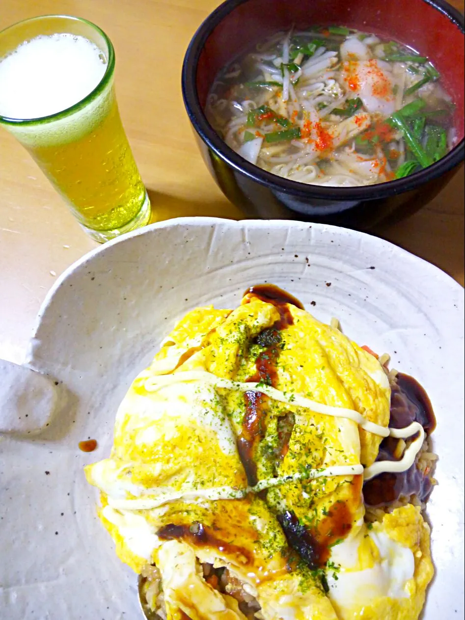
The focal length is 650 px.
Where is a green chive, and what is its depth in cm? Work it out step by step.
Position in the image: (410, 139)
Endpoints: (392, 114), (428, 165)
Apparent size = sqrt((428 - 392)^2 + (165 - 114)^2) = 62 px
Actual size ≈ 3.1 cm
Distance = focal length * actual size / apparent size = 650 * 3.1 / 62 = 32.5 cm
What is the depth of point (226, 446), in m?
0.265
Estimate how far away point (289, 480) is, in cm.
26.4
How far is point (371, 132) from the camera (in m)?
0.331
